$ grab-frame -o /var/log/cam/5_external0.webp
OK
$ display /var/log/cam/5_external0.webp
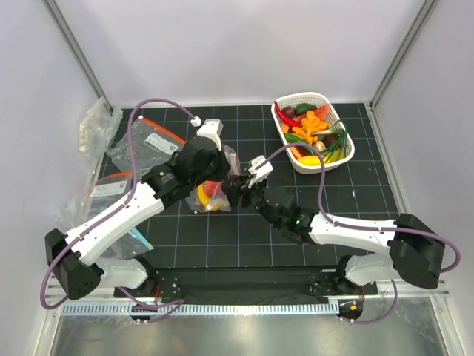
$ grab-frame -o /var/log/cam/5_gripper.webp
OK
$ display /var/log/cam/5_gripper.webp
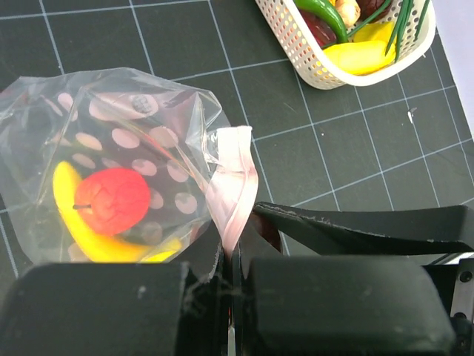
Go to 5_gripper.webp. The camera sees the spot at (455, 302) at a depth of 0.131 m.
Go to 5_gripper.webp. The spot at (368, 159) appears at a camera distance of 0.478 m.
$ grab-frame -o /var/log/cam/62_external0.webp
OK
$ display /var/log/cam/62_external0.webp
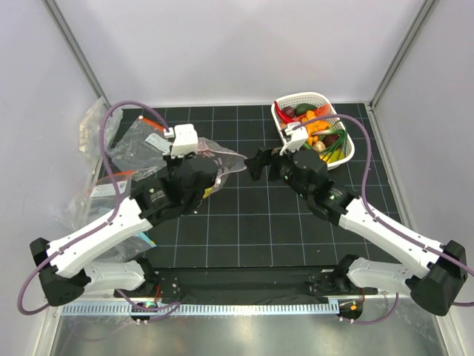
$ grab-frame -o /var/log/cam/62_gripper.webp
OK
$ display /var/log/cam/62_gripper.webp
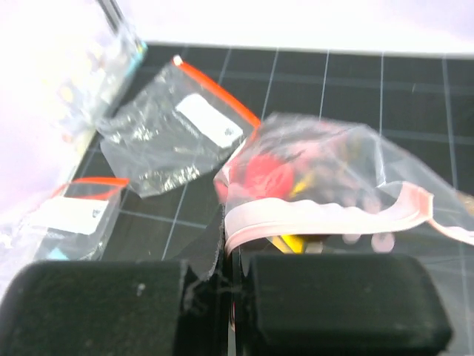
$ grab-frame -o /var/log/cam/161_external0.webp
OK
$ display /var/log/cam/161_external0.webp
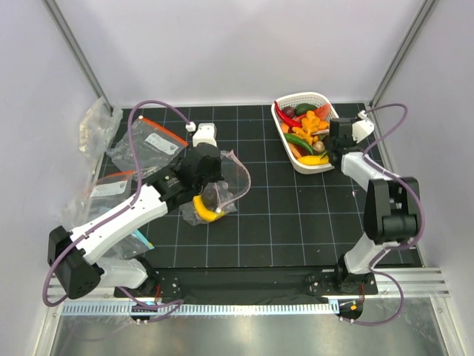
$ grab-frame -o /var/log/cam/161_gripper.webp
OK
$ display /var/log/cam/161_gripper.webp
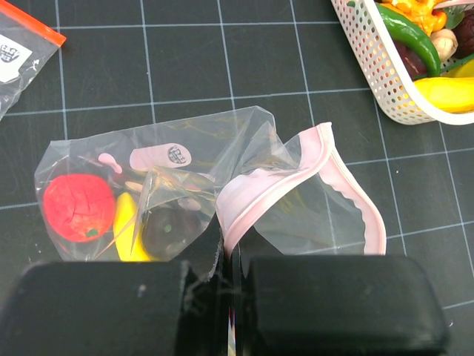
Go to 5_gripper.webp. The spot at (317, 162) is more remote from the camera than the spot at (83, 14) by 0.086 m.
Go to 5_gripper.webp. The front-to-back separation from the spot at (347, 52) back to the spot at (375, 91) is 0.103 m.
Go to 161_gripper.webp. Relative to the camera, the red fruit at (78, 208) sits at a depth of 0.333 m.
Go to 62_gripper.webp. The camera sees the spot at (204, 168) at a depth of 0.497 m.
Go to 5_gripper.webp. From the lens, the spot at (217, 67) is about 0.410 m away.
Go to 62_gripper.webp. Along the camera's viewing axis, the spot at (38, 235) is 0.422 m out.
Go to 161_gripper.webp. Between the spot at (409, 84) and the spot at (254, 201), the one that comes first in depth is the spot at (254, 201).
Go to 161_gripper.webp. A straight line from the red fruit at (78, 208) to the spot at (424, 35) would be 0.486 m long.
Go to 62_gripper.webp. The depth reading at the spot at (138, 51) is 0.634 m.
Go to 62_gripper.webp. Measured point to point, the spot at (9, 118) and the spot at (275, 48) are 0.505 m apart.
